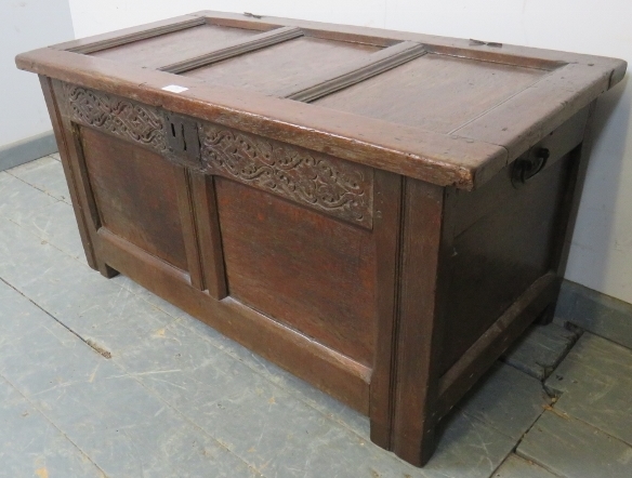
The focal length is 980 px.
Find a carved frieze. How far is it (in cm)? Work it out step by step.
Pixel: (289, 173)
Edges: (202, 141), (371, 201)
Size in the image = √((371 − 202)² + (201 − 141)²) = 179 px
Actual size ≈ 31.7 cm
Distance = focal length × actual size / size in the image = 980 × 31.7 / 179 = 173.6 cm
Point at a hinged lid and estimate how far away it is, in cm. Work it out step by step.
Pixel: (345, 85)
Edges: (21, 55), (605, 90)
Size in the image = √((605 − 21)² + (90 − 55)²) = 585 px
Actual size ≈ 109.8 cm
Distance = focal length × actual size / size in the image = 980 × 109.8 / 585 = 183.9 cm
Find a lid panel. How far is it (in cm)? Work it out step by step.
Pixel: (433, 91)
Edges: (314, 102), (548, 71)
Size in the image = √((548 − 314)² + (102 − 71)²) = 236 px
Actual size ≈ 43.4 cm
Distance = focal length × actual size / size in the image = 980 × 43.4 / 236 = 180.2 cm
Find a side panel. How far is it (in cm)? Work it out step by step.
Pixel: (500, 250)
Edges: (442, 371), (565, 155)
Size in the image = √((565 − 442)² + (371 − 155)²) = 249 px
Actual size ≈ 46.7 cm
Distance = focal length × actual size / size in the image = 980 × 46.7 / 249 = 183.8 cm
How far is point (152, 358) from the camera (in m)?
2.13
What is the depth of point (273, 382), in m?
2.05
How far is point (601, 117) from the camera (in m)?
1.97
